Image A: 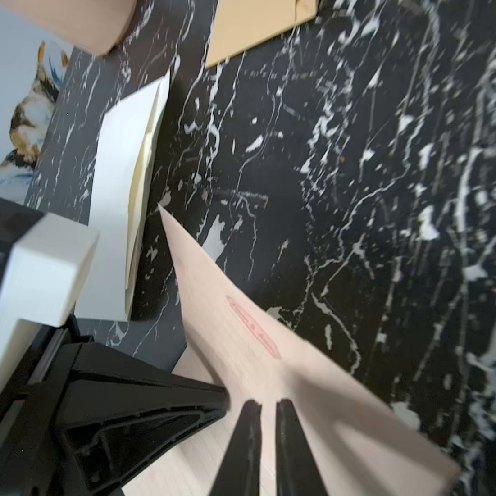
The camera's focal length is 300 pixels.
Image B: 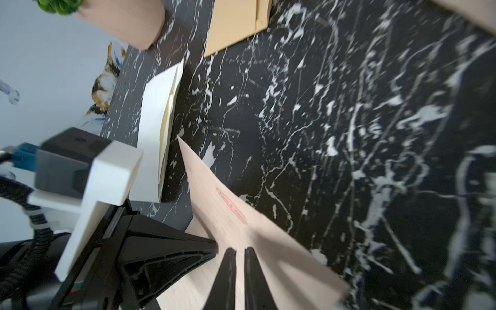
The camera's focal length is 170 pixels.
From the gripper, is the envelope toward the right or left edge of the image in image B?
left
